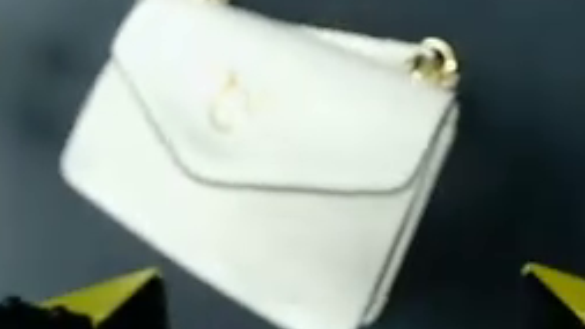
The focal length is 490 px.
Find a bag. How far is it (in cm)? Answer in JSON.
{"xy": [257, 158], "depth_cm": 22.6}
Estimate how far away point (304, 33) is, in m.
0.25
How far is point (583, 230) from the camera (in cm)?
22.8
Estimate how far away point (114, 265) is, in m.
0.31
